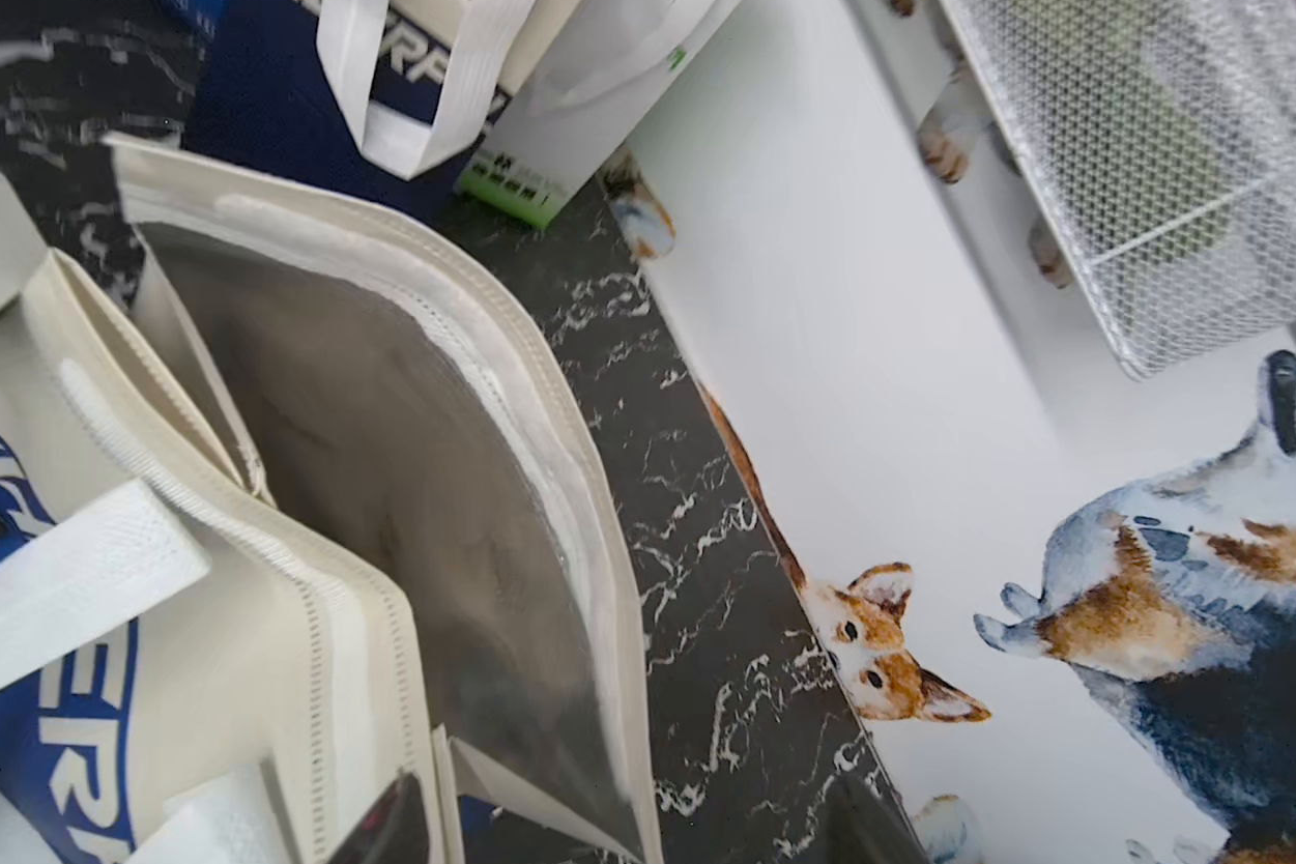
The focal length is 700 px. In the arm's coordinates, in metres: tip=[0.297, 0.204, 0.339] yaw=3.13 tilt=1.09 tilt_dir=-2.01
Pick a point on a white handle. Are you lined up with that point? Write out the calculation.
White handle: pixel (22, 645)
Spot straight below the gripper: (204, 799)
Gap right in the picture ~ -0.075 m
Gap up in the picture ~ 0.026 m
Picture right, in the arm's axes = (cos(yaw), sin(yaw)) = (cos(3.13), sin(3.13)) = (-1.000, 0.012)
Picture up, in the arm's axes = (-sin(yaw), cos(yaw)) = (-0.012, -1.000)
Move = gap right * picture right + gap up * picture up = -0.075 * (-1.000, 0.012) + 0.026 * (-0.012, -1.000) = (0.075, -0.027) m
Target = tip + move = (0.297, 0.204) + (0.075, -0.027) = (0.372, 0.177) m
Length of the move = sqrt(0.075**2 + (-0.027)**2) = 0.080 m
Lined up (within 0.02 m)? 0.080 >= 0.02, so no
